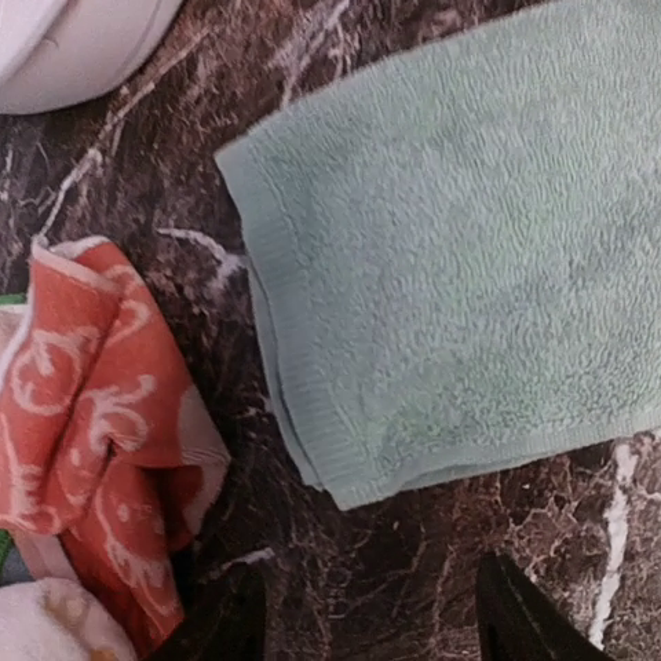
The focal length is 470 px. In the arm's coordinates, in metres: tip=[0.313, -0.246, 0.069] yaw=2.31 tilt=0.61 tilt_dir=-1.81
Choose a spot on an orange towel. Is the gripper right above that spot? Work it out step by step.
Orange towel: pixel (83, 413)
Where the gripper would land: (434, 509)
Offset right in the picture ≈ -0.122 m
Offset up in the picture ≈ 0.030 m
Picture right, in the arm's axes = (cos(yaw), sin(yaw)) = (cos(2.31), sin(2.31)) = (-0.674, 0.739)
Picture up, in the arm's axes = (-sin(yaw), cos(yaw)) = (-0.739, -0.674)
Move = offset right × picture right + offset up × picture up = -0.122 × (-0.674, 0.739) + 0.030 × (-0.739, -0.674) = (0.060, -0.110) m
Goal = tip + move = (0.313, -0.246) + (0.060, -0.110) = (0.373, -0.356) m
Length of the move = √(0.060² + (-0.110)²) = 0.125 m
Lined up (within 0.02 m)? 0.125 ≥ 0.02, so no
